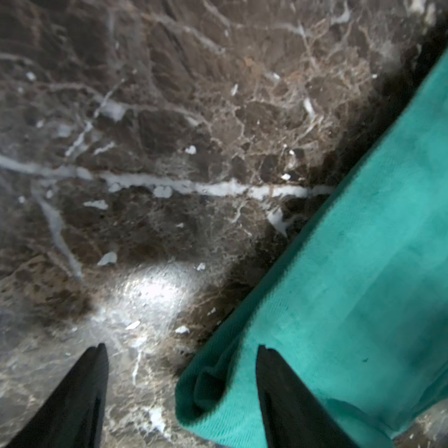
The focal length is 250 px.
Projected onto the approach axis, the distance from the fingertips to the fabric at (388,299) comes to 5.9 centimeters.
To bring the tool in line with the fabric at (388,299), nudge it right.
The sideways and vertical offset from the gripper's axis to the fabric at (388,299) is 12.8 centimeters right and 2.8 centimeters down.
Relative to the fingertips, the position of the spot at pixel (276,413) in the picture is lower.
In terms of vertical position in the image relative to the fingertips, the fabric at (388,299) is further up.
